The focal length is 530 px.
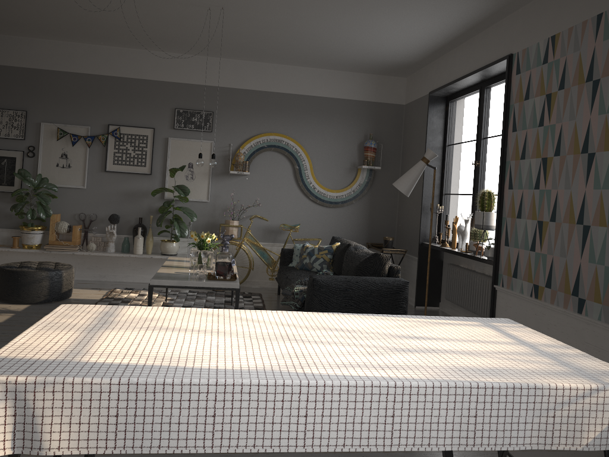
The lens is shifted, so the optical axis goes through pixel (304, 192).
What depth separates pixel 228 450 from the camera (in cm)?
132

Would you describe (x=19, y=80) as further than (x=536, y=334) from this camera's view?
Yes

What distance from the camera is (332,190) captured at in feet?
23.5

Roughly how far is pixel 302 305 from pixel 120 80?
4009mm

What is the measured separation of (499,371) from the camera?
61.4 inches

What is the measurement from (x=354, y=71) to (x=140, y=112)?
9.54 ft

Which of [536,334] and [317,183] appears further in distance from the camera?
[317,183]

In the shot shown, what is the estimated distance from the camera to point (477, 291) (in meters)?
5.32

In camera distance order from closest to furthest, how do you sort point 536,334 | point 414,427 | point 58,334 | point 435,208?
point 414,427 < point 58,334 < point 536,334 < point 435,208

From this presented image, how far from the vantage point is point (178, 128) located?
6.86m

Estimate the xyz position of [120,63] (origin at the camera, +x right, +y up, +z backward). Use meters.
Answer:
(-2.37, 1.66, -6.76)

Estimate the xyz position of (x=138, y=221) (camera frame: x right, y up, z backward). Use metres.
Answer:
(-2.11, -0.36, -6.70)

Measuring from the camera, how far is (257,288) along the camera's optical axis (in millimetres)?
6898

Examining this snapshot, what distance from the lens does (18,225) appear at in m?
6.58

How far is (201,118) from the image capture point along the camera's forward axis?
690 cm

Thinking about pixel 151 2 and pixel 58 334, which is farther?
pixel 151 2

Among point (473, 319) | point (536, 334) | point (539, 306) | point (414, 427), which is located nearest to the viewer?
point (414, 427)

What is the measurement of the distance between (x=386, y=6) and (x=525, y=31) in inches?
47.2

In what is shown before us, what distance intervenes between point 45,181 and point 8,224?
784 millimetres

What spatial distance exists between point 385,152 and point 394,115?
0.54 meters

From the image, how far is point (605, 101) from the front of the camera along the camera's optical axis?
3.44m

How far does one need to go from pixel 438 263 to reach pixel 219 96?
3.53 meters

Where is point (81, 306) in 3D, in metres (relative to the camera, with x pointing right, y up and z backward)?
(-0.85, -0.43, -2.00)
